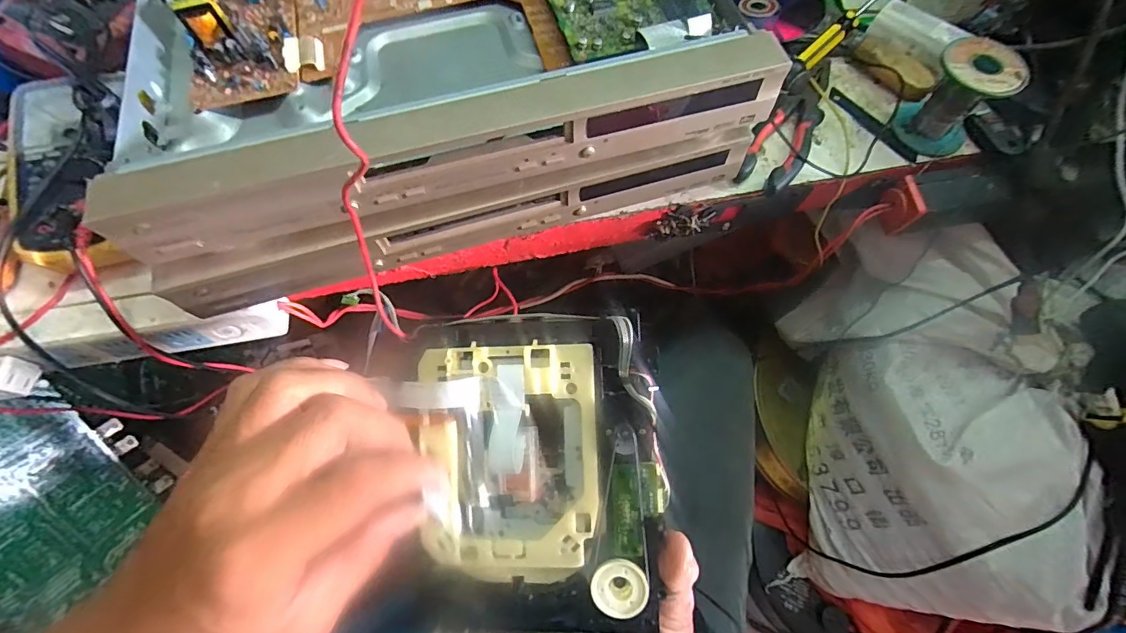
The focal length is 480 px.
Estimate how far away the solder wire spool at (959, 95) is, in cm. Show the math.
Edges: (903, 144), (1009, 46)
True size ≈ 11.6 cm
Apparent size = sqrt((1009 - 903)^2 + (144 - 46)^2) = 144 px
Depth = focal length * true size / apparent size = 480 * 11.6 / 144 = 38.7 cm
